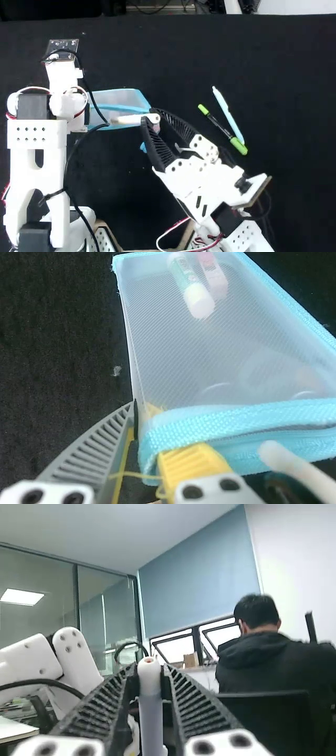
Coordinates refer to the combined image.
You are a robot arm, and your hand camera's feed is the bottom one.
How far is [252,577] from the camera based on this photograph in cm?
226.6

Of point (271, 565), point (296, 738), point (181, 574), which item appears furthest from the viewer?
point (181, 574)

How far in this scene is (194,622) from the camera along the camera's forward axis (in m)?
2.771

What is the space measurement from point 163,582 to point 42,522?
154.2cm

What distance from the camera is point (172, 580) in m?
3.097

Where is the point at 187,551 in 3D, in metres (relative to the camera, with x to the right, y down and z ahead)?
(0.181, -0.970, 2.940)

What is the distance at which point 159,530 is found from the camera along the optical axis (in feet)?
9.328

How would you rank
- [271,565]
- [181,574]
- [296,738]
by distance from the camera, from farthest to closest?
[181,574]
[271,565]
[296,738]

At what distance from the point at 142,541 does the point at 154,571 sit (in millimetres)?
481

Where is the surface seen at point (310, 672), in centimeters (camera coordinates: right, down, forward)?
(43.0, 13.1, 74.0)

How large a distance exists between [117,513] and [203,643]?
169.9 cm

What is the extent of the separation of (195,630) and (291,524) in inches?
54.31

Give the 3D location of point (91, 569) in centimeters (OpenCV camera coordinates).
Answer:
(-118.0, -88.1, 343.8)

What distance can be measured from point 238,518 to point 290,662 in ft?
6.951

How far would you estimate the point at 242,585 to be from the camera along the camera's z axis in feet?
7.679

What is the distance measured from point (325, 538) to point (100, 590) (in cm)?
277.3

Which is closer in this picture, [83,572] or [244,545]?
[244,545]

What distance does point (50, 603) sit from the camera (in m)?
3.046

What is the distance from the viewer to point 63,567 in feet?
10.575

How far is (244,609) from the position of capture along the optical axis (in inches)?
39.43

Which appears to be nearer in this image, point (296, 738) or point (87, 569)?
point (296, 738)

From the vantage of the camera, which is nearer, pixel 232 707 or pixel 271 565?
pixel 232 707

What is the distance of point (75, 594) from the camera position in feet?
10.632
